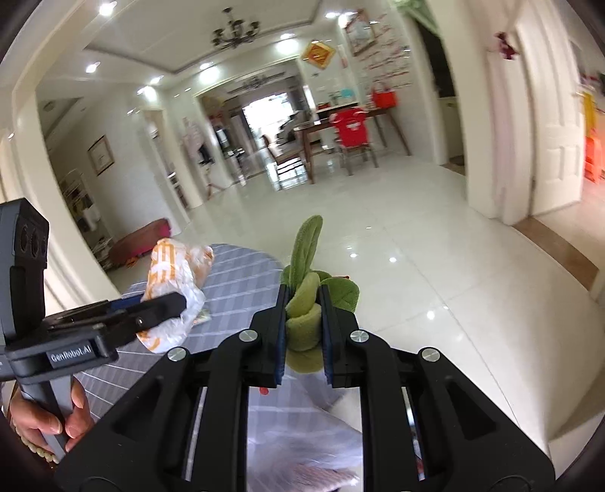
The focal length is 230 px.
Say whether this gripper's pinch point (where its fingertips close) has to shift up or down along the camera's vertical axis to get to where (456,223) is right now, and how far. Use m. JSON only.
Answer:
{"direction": "up", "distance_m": 0.102}

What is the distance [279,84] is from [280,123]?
904mm

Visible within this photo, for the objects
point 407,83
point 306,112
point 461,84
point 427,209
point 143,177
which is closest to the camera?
point 461,84

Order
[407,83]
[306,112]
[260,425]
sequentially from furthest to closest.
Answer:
1. [306,112]
2. [407,83]
3. [260,425]

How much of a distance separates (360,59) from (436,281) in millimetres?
3390

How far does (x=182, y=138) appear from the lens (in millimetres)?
3650

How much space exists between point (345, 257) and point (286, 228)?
2.514ft

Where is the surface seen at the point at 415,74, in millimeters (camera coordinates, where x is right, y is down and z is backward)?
(1176, -1669, -1831)

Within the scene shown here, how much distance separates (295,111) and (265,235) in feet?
11.68

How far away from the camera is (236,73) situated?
134.31 inches

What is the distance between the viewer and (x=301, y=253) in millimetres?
117

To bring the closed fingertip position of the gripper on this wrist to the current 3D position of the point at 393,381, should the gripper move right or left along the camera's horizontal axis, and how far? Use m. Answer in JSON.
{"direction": "right", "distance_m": 0.025}

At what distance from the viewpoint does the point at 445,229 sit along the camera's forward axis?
52.31 inches

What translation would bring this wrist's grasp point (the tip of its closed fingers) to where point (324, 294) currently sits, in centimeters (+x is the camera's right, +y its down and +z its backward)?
(0.9, -0.8, 2.3)

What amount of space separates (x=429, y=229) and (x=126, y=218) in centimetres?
375.2

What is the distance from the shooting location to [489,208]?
3.933 feet

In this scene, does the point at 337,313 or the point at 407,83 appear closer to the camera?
the point at 337,313

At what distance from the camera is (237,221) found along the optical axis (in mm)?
2614

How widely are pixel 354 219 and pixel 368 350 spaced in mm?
1803

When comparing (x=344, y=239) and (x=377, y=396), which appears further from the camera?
(x=344, y=239)

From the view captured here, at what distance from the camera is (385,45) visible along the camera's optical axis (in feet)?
6.59

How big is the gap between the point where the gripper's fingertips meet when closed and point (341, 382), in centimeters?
6.4

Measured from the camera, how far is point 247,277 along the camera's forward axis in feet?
1.24

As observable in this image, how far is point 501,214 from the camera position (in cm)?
115.0

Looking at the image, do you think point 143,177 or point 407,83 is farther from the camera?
point 143,177

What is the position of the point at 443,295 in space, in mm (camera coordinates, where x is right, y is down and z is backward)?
(666, 298, -946)

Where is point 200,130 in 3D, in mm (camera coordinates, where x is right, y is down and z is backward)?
(-1944, -1934, -3769)
